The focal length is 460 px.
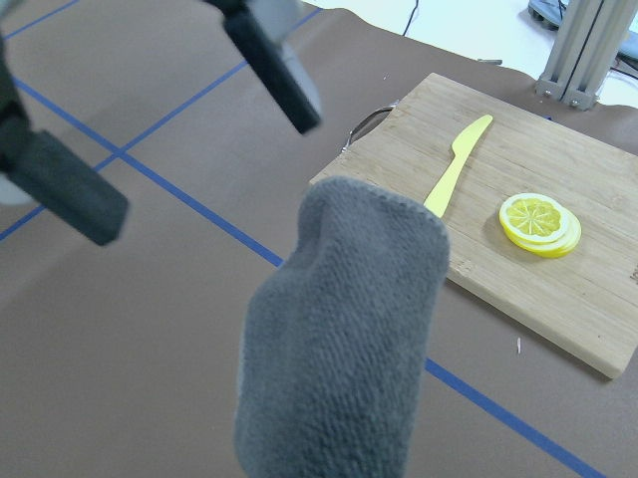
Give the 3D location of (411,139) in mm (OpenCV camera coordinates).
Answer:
(103, -110, 520)

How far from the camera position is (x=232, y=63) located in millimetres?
664

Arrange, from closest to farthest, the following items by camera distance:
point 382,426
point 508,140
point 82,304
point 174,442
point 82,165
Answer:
point 382,426 → point 82,165 → point 174,442 → point 82,304 → point 508,140

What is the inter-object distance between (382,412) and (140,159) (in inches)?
20.29

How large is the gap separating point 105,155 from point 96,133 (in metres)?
0.048

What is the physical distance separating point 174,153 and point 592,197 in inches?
18.18

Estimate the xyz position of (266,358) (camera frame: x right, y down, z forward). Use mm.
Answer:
(-16, 37, 142)

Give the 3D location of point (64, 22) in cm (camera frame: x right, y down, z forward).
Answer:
(-43.3, -36.5, 77.6)

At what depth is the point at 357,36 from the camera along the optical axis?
26.68 inches

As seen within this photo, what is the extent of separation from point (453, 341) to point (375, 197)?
0.279 metres

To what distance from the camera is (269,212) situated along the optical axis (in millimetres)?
493

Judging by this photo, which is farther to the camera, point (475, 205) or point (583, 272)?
point (475, 205)

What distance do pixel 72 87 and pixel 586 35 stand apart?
0.662 m

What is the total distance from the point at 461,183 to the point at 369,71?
0.242m

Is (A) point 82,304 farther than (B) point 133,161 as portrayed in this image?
No

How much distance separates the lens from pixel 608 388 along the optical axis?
0.360 metres

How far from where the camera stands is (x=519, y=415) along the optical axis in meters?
0.354

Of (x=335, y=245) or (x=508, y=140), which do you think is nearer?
(x=335, y=245)

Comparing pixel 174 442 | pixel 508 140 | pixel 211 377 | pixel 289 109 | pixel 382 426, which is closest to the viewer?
pixel 382 426

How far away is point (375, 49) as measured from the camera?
655mm

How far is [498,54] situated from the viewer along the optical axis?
31.46 inches

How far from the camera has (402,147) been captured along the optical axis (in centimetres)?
51.3

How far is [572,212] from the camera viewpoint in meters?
0.443
